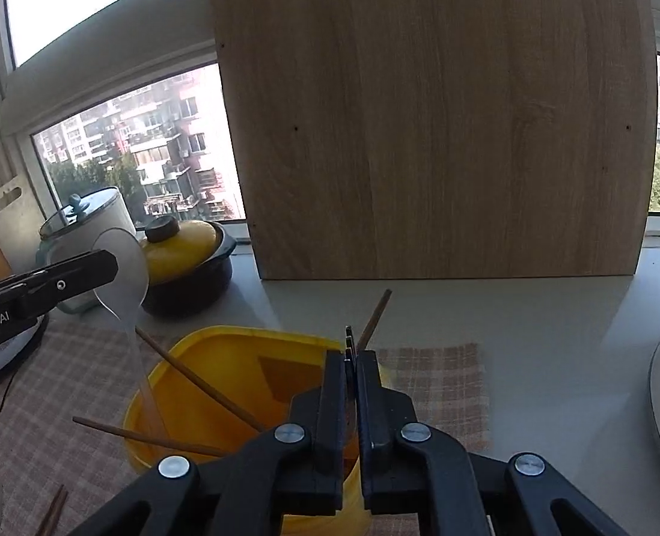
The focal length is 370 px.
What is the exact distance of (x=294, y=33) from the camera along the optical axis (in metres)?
0.363

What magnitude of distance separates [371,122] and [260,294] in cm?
27.2

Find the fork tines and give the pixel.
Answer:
(349, 340)

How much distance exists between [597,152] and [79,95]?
0.803m

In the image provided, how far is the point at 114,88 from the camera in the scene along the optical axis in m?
0.501

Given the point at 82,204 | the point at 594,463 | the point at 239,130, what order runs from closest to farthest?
the point at 594,463
the point at 239,130
the point at 82,204

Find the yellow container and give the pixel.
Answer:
[196,356]

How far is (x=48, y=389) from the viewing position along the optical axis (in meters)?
0.392

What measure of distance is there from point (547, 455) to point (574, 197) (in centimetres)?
30.2

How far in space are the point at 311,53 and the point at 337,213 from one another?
200 mm

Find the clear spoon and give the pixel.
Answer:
(126,278)

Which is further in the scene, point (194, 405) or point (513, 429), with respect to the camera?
point (513, 429)

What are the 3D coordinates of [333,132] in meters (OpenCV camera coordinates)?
(0.003, -0.158, 0.413)

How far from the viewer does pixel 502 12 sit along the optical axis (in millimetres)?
300

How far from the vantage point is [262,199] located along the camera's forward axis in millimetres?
474

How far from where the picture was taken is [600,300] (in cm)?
38.0

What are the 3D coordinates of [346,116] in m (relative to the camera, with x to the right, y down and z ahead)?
(0.018, -0.174, 0.400)

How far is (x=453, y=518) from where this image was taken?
0.164 ft

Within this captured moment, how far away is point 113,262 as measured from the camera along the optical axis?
7.31 inches

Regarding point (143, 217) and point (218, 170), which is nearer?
point (218, 170)
